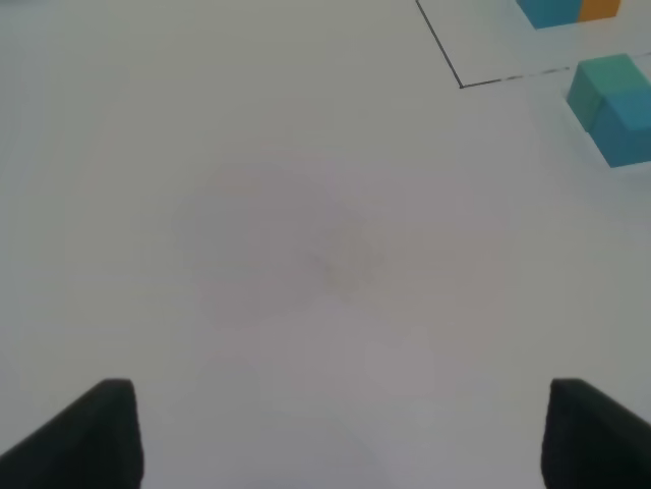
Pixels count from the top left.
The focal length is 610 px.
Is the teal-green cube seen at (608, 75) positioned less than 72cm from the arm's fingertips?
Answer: Yes
